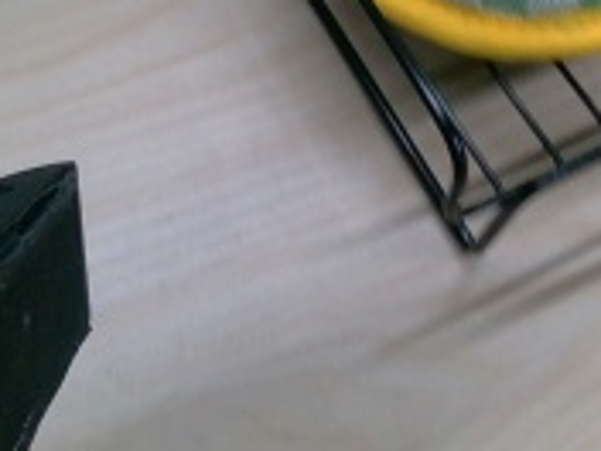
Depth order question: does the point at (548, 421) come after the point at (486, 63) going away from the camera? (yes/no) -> no
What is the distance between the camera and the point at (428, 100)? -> 19.6cm
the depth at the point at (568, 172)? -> 20.3cm
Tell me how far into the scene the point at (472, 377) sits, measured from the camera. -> 18.8cm
